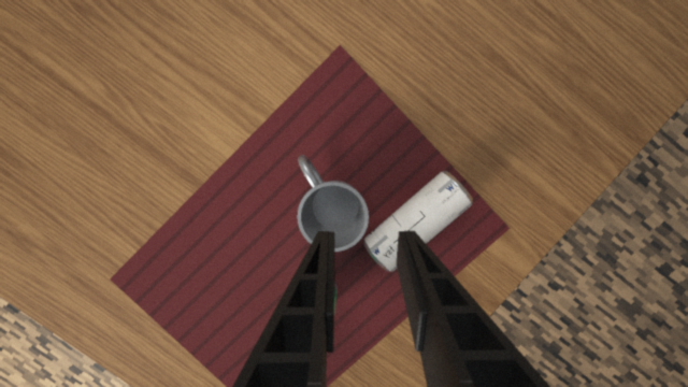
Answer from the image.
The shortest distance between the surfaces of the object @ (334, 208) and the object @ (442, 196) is 1.5 cm.
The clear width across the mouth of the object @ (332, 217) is 7.2 cm.
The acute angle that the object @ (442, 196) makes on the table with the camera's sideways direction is 42°.
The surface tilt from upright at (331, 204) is 90°.
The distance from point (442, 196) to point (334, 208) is 13.6 cm.
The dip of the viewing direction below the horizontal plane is 81°.
